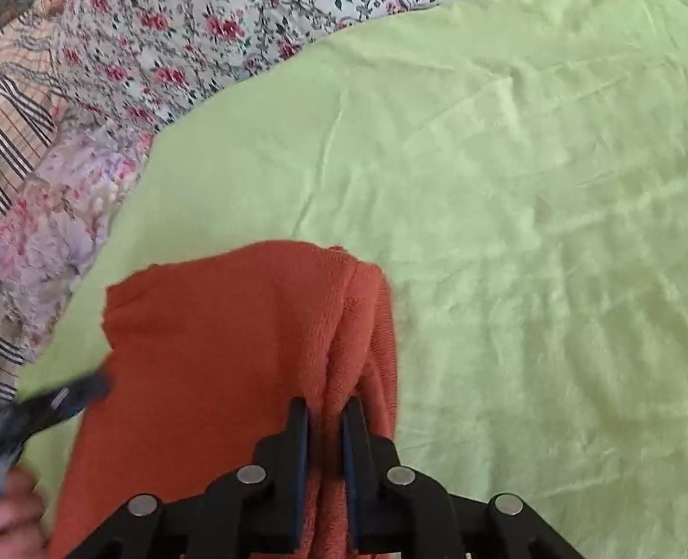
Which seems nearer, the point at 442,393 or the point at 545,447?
the point at 545,447

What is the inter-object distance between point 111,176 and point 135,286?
38.7 centimetres

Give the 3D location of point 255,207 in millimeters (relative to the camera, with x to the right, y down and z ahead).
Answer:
(-70, -59, 276)

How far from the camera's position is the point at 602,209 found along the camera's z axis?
5.42 inches

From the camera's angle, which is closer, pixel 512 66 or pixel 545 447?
pixel 545 447

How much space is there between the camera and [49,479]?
10.00 inches

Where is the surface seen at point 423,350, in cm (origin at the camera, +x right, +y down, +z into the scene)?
(3.6, 3.1, 15.2)

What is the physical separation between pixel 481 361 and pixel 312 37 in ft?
1.19

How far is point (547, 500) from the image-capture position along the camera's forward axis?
90 mm

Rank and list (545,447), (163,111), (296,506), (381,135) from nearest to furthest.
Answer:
(296,506)
(545,447)
(381,135)
(163,111)

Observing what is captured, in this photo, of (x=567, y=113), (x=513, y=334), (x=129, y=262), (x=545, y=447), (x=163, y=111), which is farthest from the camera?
(x=163, y=111)

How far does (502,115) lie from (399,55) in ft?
0.39

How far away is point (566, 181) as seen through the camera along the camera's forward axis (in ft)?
0.51

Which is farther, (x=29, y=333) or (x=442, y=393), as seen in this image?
(x=29, y=333)

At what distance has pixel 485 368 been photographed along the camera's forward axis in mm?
134

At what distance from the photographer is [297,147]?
27.6 centimetres

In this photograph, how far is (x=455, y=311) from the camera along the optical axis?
0.15 metres

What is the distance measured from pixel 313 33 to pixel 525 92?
24.5 cm

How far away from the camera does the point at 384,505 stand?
6.7cm

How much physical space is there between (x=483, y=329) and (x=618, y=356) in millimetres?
61

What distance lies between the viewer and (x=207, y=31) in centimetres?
31.9

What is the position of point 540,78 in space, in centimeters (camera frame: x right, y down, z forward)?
(13.4, -13.9, 18.5)

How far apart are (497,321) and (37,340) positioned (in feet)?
2.13
